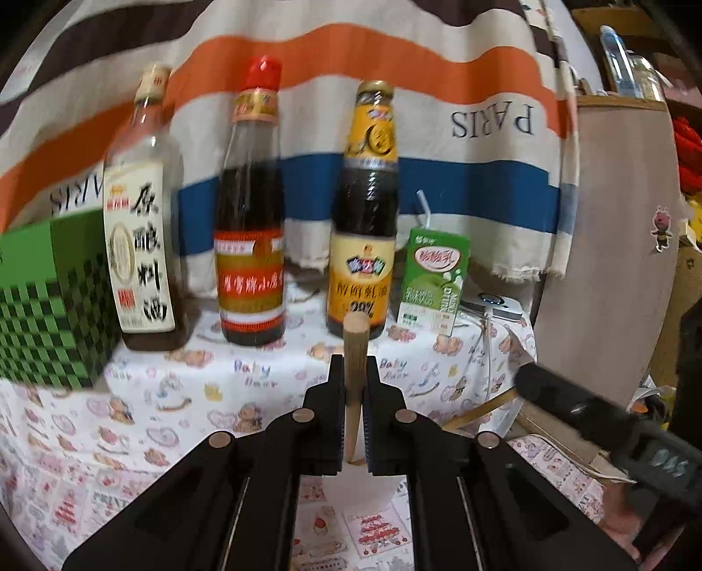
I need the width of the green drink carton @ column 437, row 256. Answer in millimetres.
That'd be about 62 millimetres.
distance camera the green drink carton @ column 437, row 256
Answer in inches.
10.3 inches from the camera.
